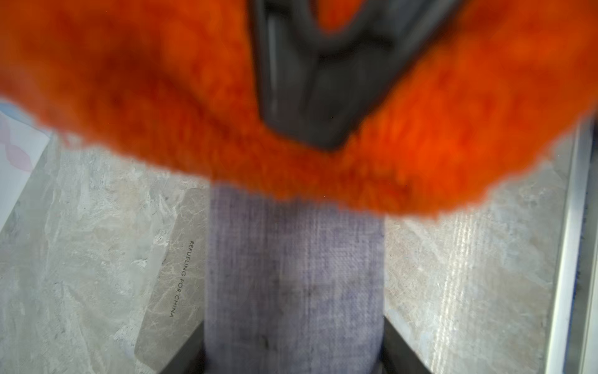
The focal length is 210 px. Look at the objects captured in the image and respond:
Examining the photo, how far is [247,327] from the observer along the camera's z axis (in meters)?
0.060

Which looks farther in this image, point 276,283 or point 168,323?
point 168,323

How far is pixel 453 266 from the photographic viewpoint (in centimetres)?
17.4

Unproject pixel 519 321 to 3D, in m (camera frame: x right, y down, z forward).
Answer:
(0.167, 0.091, 0.155)

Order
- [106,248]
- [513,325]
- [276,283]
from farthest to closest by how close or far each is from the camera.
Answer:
[106,248]
[513,325]
[276,283]

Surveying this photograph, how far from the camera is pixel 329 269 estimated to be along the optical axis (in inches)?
2.49

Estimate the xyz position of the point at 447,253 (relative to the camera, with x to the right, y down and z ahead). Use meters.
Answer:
(0.129, 0.050, 0.177)

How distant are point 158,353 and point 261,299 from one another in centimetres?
20.7

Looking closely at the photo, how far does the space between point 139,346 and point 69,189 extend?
29.6 centimetres

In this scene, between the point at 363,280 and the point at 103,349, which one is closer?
the point at 363,280

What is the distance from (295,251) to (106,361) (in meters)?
0.336

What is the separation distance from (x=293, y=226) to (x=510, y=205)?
0.211 meters

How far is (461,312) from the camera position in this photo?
165 millimetres

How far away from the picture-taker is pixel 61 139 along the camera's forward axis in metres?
0.384

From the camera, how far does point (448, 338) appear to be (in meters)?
0.164

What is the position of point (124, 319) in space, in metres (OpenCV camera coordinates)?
(-0.206, 0.146, 0.252)

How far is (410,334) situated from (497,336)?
60mm

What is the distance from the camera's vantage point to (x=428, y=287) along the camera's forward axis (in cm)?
17.5

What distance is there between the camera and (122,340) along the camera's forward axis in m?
0.246

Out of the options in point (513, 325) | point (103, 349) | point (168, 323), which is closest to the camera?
point (513, 325)

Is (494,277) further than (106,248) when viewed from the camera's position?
No

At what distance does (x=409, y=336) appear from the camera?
0.560 ft

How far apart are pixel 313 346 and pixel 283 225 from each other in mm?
34
